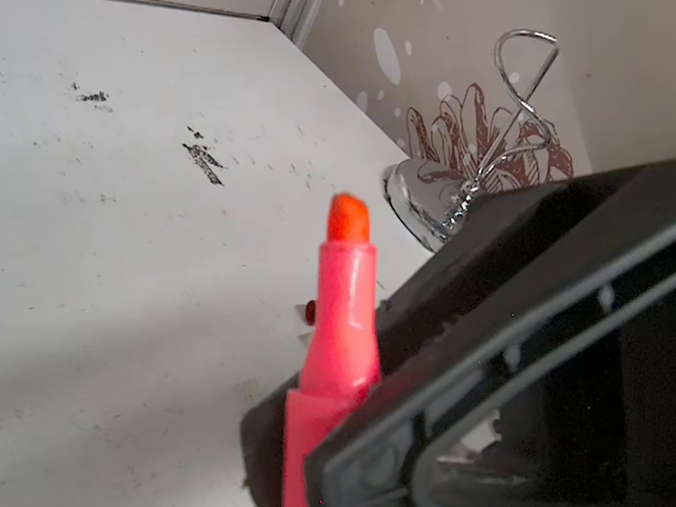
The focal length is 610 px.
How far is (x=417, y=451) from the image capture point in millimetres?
76

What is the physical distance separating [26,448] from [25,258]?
11.3cm

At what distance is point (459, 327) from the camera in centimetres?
8.6

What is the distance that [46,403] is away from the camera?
0.906 ft

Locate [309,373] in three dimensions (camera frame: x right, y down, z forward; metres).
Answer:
(-0.004, 0.017, 0.089)

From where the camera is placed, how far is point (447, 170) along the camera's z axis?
0.70m

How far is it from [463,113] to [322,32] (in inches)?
8.85

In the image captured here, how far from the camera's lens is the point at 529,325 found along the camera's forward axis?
81 mm

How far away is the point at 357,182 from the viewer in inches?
23.59

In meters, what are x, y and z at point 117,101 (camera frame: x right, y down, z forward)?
(-0.170, -0.105, 0.494)

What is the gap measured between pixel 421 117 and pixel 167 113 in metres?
0.35

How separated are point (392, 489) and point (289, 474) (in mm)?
16

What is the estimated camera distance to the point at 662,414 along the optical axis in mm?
96

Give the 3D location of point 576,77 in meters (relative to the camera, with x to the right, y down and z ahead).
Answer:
(0.050, -0.033, 0.137)

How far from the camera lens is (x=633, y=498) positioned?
99mm

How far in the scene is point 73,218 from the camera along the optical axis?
0.38 m

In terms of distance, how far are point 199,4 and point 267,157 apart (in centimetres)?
29.3
